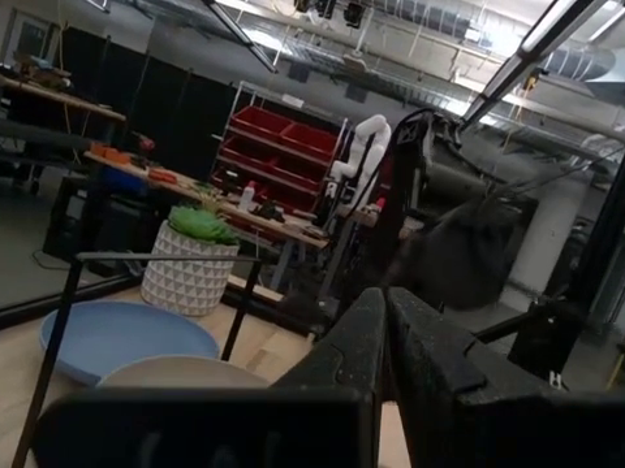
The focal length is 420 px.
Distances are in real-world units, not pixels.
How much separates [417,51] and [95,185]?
307.8cm

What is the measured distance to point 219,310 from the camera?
0.787 meters

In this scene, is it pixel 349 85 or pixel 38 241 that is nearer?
pixel 38 241

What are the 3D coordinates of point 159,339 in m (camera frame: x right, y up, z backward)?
(-0.207, -0.145, -0.594)

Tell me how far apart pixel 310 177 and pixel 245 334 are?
3.011m

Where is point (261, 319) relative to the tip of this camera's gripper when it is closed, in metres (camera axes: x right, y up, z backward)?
(-0.116, -0.142, -0.704)

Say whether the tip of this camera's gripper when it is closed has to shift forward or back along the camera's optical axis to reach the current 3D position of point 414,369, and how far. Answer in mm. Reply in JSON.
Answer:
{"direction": "back", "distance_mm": 30}

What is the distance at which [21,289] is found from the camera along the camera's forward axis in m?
2.442

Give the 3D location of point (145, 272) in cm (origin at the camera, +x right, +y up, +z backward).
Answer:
(-27.9, -6.5, -73.8)

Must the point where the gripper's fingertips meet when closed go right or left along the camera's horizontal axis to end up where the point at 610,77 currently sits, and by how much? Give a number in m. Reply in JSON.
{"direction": "right", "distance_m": 2.185}

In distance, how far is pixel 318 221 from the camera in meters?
3.453

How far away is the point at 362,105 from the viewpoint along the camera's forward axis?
15.274ft

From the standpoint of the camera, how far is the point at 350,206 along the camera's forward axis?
286.4 cm

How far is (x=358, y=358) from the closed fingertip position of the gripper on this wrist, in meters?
0.042

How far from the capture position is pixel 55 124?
12.331 feet

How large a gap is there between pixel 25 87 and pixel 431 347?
13.760ft

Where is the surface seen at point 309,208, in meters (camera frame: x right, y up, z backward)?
(-0.019, 0.214, -3.596)

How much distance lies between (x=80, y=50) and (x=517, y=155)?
4.485 metres

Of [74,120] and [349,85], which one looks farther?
[349,85]

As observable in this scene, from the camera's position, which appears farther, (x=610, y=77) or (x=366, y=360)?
(x=610, y=77)

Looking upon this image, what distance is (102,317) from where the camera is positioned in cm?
59.3

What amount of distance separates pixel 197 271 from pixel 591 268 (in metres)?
0.661

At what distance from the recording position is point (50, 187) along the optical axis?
14.411ft

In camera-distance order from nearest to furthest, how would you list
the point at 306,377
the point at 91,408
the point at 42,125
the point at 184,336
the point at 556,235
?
the point at 91,408, the point at 306,377, the point at 184,336, the point at 42,125, the point at 556,235

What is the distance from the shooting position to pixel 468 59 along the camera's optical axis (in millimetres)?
4010

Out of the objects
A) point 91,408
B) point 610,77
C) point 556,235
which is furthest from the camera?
point 556,235

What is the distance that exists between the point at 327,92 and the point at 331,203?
7.117 ft
